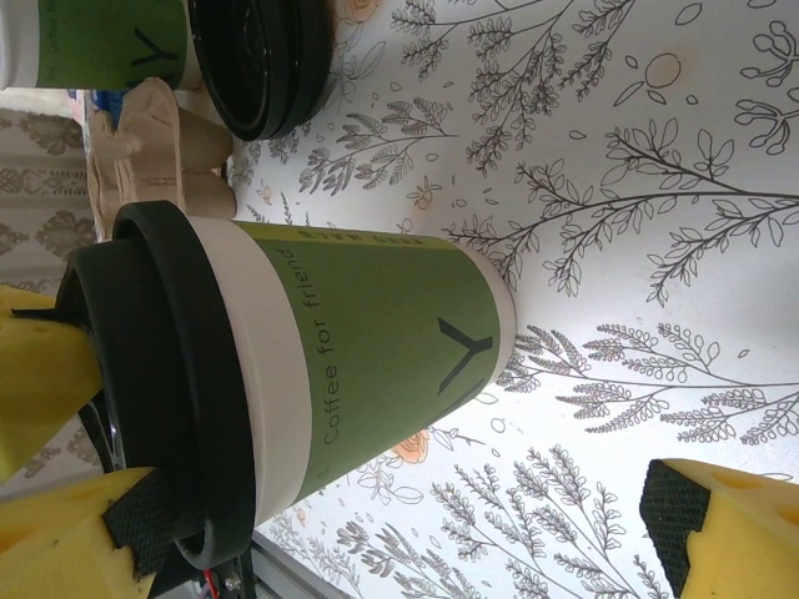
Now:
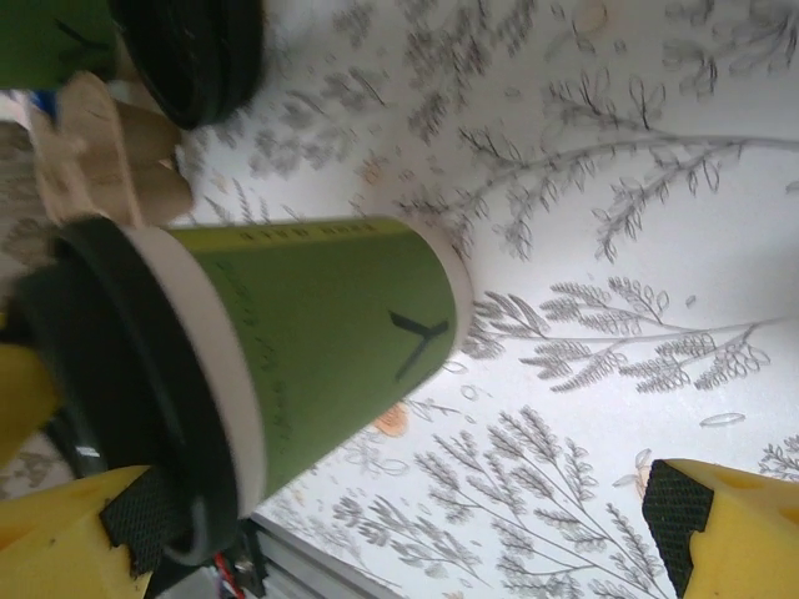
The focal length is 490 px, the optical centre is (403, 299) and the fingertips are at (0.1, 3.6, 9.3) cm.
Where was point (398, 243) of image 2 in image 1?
[452, 257]
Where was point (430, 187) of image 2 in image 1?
[482, 218]
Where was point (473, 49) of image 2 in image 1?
[542, 90]
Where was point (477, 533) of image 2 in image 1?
[489, 573]
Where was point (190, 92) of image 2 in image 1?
[257, 106]
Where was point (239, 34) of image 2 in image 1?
[311, 56]
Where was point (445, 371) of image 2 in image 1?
[475, 402]
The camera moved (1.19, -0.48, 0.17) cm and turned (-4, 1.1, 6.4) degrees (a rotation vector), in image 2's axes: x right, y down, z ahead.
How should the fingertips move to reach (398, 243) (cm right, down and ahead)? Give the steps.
Same point in image 1: (452, 257)
Lens distortion: small
Without the rotation = (452, 257) rotated by (4, -1.1, -6.4) degrees = (436, 218)
Disparity in x = 436 - 398 = 38 px
Pixels from centre = 436 - 403 = 33 px
Depth = (focal length * move right - pixels from centre * move ahead) / disparity = (490 * 1.19 - 33 * 0.17) / 38 = (583.1 - 5.61) / 38 = 577.49 / 38 = 15.2 cm
Right of the camera = (x - centre x) * depth / focal length = (398 - 403) * 15.2 / 490 = -0.2 cm
Down from the camera = (y - centre y) * depth / focal length = (243 - 299) * 15.2 / 490 = -1.7 cm
Offset = (right, down, depth) - fingertips = (-0.2, -1.7, 15.2) - (0.1, 3.6, 9.3) = (-0.3, -5.3, 5.9) cm
Between the fingers? no
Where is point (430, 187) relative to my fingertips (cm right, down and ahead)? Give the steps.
Same point in image 1: (482, 218)
Lens distortion: small
Without the rotation = (482, 218) rotated by (4, -1.1, -6.4) degrees = (462, 175)
Disparity in x = 462 - 430 = 32 px
Pixels from centre = 462 - 403 = 59 px
Depth = (focal length * move right - pixels from centre * move ahead) / disparity = (490 * 1.19 - 59 * 0.17) / 32 = (583.1 - 10.03) / 32 = 573.07 / 32 = 17.9 cm
Right of the camera = (x - centre x) * depth / focal length = (430 - 403) * 17.9 / 490 = 1.0 cm
Down from the camera = (y - centre y) * depth / focal length = (187 - 299) * 17.9 / 490 = -4.1 cm
Offset = (right, down, depth) - fingertips = (1.0, -4.1, 17.9) - (0.1, 3.6, 9.3) = (0.9, -7.7, 8.6) cm
Between the fingers? no
